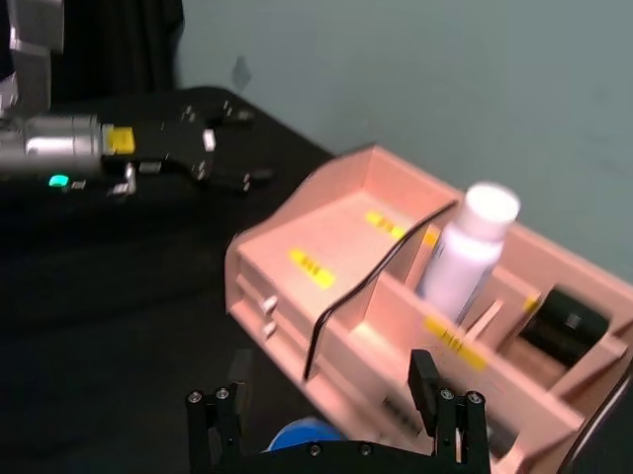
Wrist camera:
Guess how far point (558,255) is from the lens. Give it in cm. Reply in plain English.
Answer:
Point (558,255) sits 31.3 cm from the camera.
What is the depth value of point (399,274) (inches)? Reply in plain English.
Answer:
The z-distance from the camera to point (399,274) is 13.6 in.
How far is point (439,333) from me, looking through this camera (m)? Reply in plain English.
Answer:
The camera is separated from point (439,333) by 0.284 m.
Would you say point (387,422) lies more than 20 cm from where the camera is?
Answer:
Yep
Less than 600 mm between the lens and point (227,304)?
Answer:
Yep
